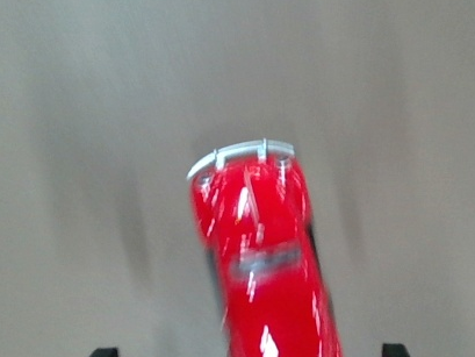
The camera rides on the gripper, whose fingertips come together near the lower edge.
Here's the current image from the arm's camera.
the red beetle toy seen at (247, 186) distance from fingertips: 2.4 inches
